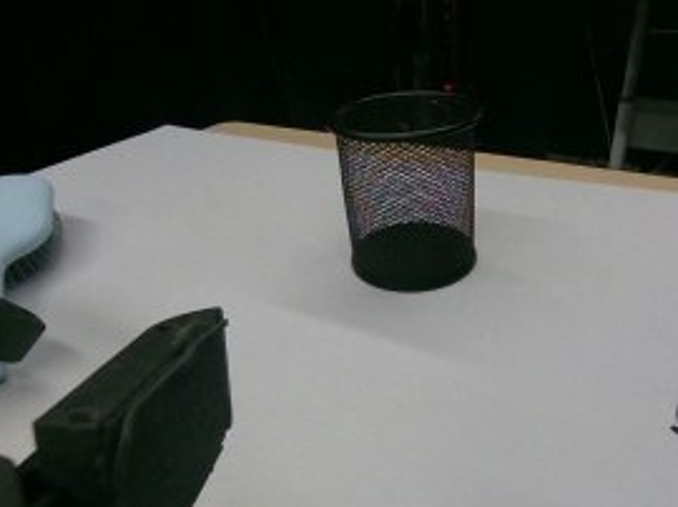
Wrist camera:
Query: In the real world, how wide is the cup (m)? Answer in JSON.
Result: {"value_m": 0.074}
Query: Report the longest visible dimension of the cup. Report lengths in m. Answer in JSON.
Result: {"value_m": 0.126}
